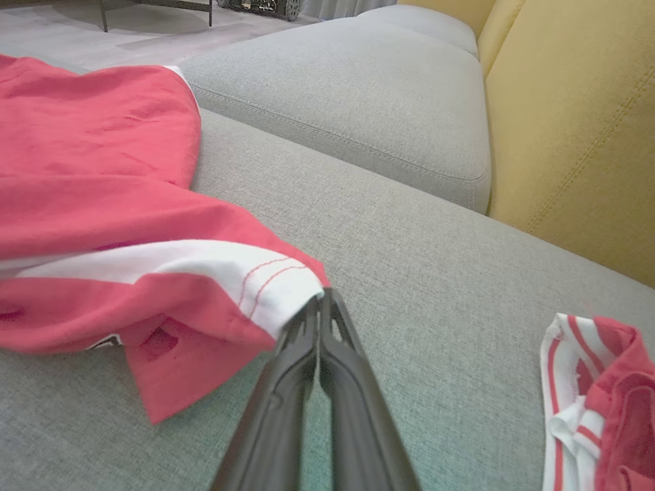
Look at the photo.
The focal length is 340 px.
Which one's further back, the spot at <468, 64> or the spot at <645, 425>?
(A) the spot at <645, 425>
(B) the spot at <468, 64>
(B) the spot at <468, 64>
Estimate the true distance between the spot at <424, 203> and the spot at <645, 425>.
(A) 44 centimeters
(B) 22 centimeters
(B) 22 centimeters
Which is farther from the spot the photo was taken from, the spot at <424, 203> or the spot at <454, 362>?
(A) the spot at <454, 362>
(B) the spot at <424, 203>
(B) the spot at <424, 203>
